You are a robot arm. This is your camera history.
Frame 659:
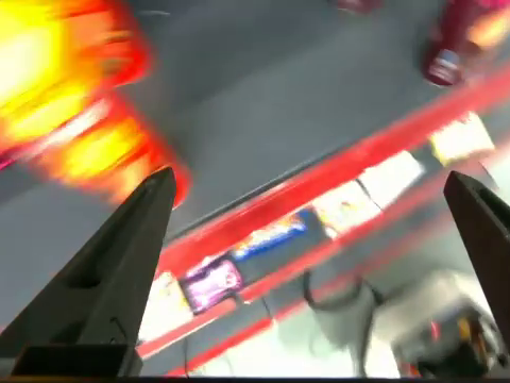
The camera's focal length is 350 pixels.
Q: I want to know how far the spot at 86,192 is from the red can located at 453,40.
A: 41.6 cm.
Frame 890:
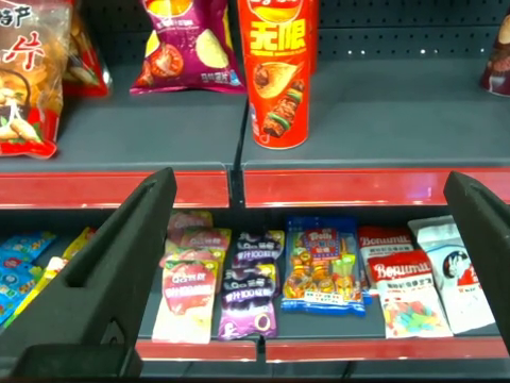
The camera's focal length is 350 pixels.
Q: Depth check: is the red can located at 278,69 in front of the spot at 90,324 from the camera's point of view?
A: No.
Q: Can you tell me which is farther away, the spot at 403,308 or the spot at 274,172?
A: The spot at 403,308.
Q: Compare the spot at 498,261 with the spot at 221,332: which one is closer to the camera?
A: The spot at 498,261.
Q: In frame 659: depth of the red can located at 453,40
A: 32.3 cm.
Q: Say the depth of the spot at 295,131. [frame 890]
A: 38.1 cm.
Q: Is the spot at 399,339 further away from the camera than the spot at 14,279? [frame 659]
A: Yes.
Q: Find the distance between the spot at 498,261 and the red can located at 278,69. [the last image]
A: 28.5 cm.
